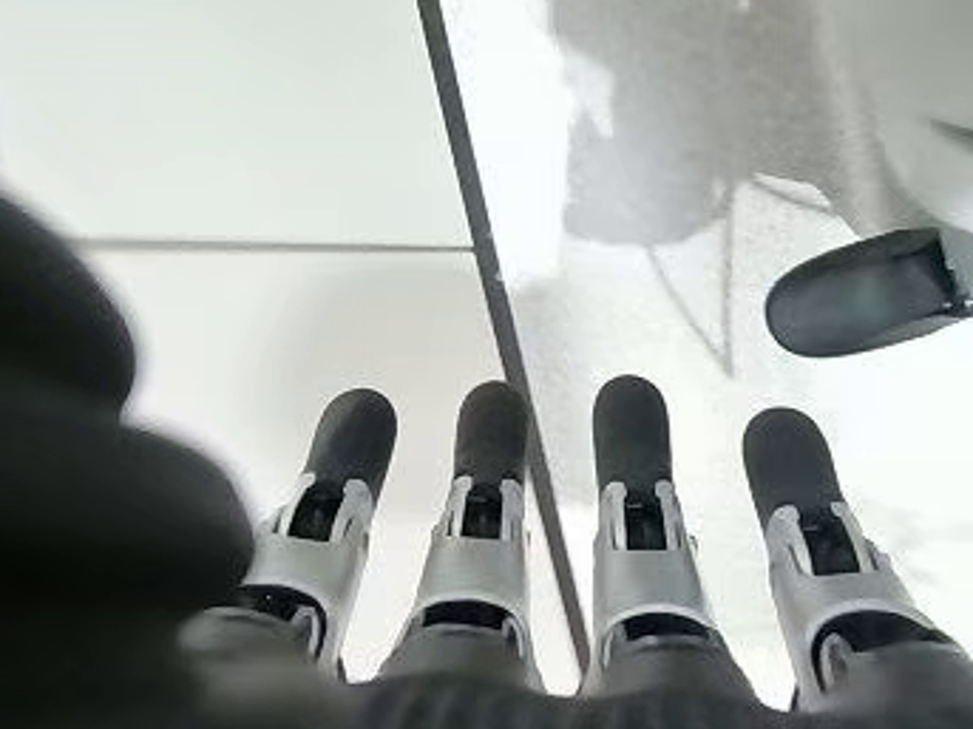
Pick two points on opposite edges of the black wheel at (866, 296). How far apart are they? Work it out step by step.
Real span ≈ 6.3 cm
Edge pixels: (849, 245), (882, 345)
Apparent span = √((882 - 849)² + (345 - 245)²) = 105 px
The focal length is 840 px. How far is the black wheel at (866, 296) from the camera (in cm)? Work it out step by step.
Distance = focal length · real span / apparent span = 840 · 6.3 / 105 = 50.4 cm
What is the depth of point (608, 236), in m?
0.575
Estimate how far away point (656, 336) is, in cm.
57.5
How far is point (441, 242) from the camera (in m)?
0.486
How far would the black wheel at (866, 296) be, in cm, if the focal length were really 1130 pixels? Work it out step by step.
Distance = focal length · real span / apparent span = 1130 · 6.3 / 105 = 67.8 cm
